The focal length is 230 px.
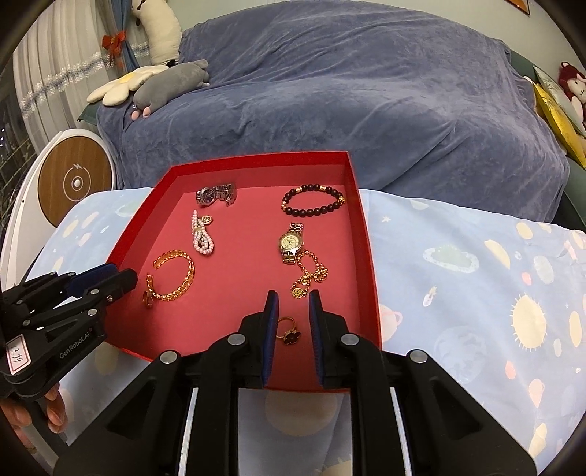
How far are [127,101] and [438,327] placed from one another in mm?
1379

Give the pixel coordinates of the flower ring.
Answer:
[288, 331]

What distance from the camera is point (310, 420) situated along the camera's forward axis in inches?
4.67

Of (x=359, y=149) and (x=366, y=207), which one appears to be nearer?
(x=366, y=207)

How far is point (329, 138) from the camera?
0.630m

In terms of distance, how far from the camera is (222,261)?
0.219 metres

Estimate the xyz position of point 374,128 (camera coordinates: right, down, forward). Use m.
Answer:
(0.239, -0.321, 0.578)

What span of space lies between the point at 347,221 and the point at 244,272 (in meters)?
0.120

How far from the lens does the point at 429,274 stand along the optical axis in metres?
0.180

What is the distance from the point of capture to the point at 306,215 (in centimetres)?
24.8

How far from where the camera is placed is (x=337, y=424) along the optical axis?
11.4 cm

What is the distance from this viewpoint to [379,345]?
0.107 metres

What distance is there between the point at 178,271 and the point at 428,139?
27.81 inches

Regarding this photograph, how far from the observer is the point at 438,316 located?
0.153 m

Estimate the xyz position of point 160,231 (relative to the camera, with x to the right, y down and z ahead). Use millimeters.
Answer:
(-171, -8, 256)

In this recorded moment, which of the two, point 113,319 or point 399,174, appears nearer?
point 113,319

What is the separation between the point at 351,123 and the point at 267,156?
45.7 cm

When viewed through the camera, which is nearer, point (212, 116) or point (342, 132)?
point (342, 132)
